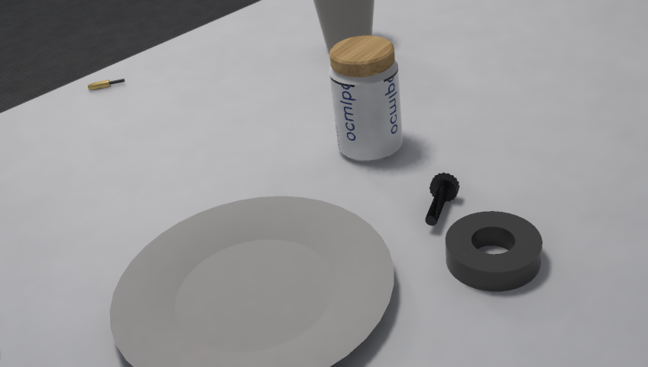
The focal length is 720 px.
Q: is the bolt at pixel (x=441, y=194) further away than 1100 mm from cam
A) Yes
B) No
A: B)
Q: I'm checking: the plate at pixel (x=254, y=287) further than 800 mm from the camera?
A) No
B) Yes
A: A)
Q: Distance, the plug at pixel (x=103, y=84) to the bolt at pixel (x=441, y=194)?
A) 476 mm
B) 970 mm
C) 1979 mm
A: A)
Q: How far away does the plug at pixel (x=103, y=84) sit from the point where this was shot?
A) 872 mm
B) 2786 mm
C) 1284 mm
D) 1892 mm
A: A)
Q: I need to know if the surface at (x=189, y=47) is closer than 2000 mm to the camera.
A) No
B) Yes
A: B)
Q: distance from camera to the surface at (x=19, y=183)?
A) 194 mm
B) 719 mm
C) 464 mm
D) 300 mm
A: B)
